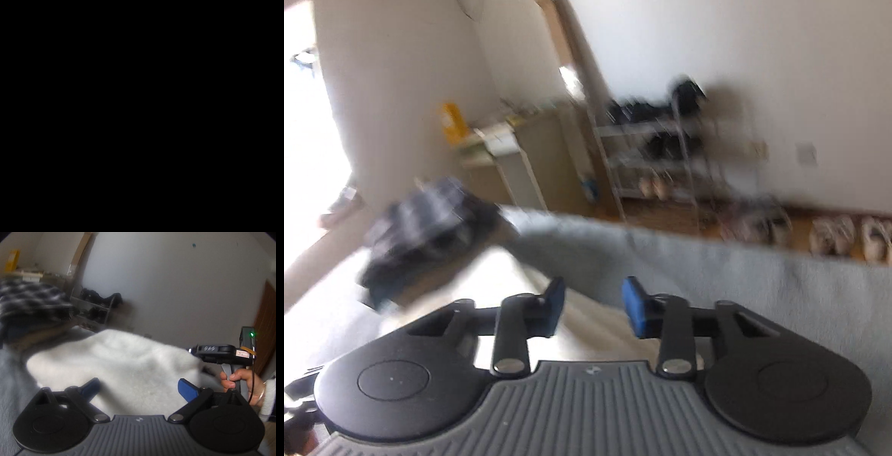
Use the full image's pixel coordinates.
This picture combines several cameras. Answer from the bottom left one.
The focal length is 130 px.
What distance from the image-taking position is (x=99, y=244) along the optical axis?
41.62 inches

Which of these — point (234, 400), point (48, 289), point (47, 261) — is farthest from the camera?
point (47, 261)

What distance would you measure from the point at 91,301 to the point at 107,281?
0.322m

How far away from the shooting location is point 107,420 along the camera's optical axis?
0.197 ft

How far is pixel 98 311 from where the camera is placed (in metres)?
1.169

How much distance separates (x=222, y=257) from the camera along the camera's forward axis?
3.362 ft

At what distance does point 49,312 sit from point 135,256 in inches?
51.41

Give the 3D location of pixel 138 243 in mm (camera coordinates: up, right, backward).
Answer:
(1192, -5, -1076)

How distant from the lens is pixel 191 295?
128.8 cm

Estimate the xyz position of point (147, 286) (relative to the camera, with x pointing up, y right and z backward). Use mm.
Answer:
(688, 97, -1259)

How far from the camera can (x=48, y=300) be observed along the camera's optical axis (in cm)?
24.0

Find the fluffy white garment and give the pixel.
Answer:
(120, 363)

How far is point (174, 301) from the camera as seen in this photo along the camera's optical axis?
51.85 inches

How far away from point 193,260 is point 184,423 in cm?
163.2

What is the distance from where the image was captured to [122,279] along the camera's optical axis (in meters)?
1.230

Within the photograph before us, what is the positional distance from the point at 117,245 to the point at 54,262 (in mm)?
807

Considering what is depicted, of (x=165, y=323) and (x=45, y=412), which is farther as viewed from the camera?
(x=165, y=323)

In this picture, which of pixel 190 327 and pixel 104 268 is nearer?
pixel 104 268
